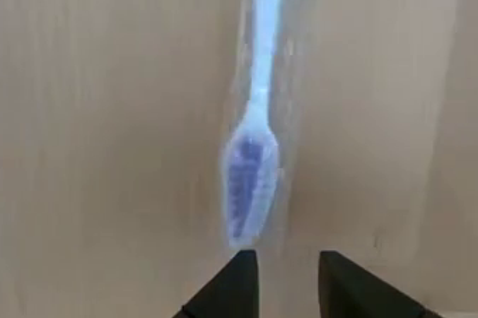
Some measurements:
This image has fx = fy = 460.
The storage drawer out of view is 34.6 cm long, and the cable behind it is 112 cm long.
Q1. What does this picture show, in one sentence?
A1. It shows a light blue toothbrush in clear plastic on a tan surface, with the dark tips of a gripper just below it.

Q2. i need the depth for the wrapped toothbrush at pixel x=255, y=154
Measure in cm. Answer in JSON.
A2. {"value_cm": 11.9}

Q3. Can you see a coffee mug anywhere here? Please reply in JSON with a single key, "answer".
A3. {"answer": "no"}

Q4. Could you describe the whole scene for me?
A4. A pale blue toothbrush with purplish-blue bristles lies in a clear wrapper on a light brown, wood-like surface. Its head points towards two dark gripper fingers at the bottom edge of the view. The image is somewhat blurry.

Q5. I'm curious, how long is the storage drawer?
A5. 34.6 cm

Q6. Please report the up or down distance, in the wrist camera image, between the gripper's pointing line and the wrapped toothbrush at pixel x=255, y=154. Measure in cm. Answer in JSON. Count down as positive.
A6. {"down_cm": -2.3}

